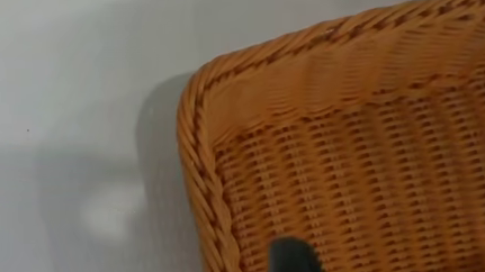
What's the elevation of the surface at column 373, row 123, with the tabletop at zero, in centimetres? 1.6
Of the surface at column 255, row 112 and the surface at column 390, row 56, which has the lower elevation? surface at column 255, row 112
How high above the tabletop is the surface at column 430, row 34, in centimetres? 7.7
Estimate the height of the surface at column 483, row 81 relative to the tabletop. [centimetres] 2.0
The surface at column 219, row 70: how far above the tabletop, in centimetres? 9.5
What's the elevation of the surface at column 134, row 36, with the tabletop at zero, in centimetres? 0.0
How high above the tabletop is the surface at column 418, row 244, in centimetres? 1.7
